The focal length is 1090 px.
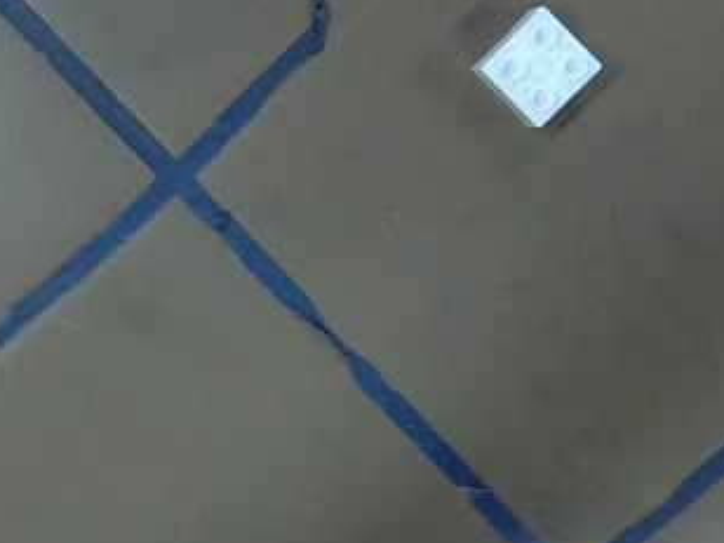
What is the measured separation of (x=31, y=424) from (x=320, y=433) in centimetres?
12.0

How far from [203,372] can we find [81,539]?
9.0 cm

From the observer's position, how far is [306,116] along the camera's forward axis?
42.8 cm

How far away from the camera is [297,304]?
442mm

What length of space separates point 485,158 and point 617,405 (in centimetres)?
11.5

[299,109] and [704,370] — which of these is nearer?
[299,109]

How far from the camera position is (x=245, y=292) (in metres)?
0.44

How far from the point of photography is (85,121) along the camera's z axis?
0.42 m

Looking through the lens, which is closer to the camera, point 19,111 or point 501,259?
point 19,111

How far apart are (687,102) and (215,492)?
24.3cm

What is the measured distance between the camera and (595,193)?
444 millimetres

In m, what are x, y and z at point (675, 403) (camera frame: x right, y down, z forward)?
(0.125, 0.053, 0.462)

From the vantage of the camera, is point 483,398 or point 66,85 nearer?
point 66,85

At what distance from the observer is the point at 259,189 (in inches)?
17.00

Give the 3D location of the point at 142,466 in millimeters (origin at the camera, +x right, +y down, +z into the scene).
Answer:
(-91, 82, 448)

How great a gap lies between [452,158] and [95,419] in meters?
0.18

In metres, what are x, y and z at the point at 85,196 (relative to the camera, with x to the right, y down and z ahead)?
(-0.110, -0.030, 0.427)

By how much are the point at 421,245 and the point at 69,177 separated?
0.469ft

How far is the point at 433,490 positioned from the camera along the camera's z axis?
1.510 ft

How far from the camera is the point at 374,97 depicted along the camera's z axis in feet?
1.41

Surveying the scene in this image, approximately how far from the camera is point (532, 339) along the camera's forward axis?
0.45 m
